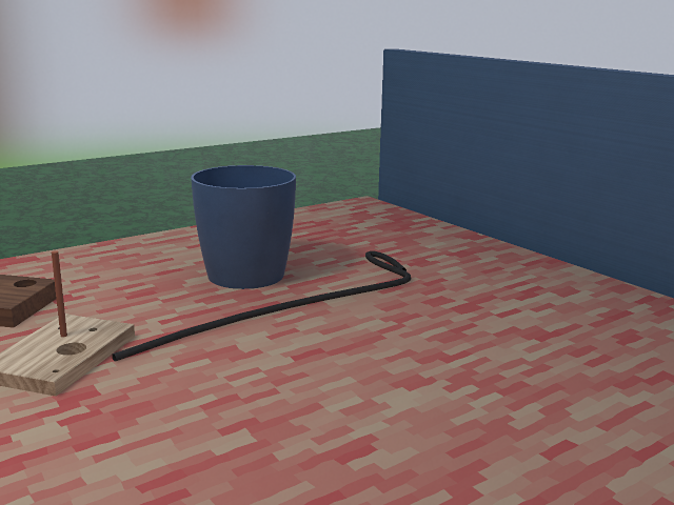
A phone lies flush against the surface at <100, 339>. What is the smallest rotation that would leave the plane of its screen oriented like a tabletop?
1°
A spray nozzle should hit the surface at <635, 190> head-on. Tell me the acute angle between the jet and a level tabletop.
0°
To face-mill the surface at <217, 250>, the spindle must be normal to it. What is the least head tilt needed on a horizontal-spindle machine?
9°
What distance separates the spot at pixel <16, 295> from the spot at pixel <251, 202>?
20 centimeters
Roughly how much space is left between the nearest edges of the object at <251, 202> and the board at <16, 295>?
13 centimeters
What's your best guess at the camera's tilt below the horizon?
19°
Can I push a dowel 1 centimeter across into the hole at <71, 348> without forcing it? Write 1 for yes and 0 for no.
1
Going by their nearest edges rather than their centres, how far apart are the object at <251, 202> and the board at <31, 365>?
12 centimeters
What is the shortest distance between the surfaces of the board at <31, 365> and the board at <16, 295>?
4 centimeters
